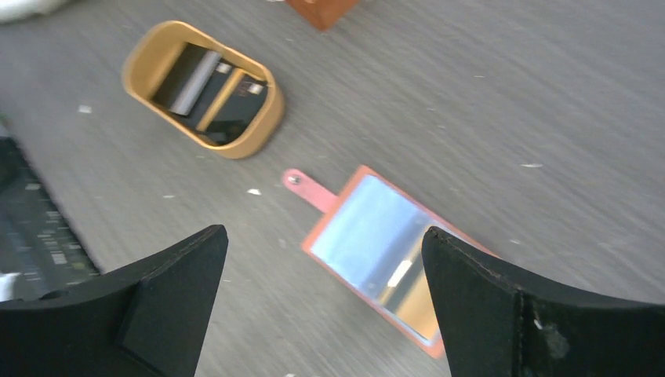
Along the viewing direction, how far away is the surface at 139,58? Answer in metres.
0.390 m
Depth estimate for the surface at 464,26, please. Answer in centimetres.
35.2 cm
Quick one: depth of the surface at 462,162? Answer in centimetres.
32.3 cm
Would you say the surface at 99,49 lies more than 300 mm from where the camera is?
Yes
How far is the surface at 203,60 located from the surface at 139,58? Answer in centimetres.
7.3 cm
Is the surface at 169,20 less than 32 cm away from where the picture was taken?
No
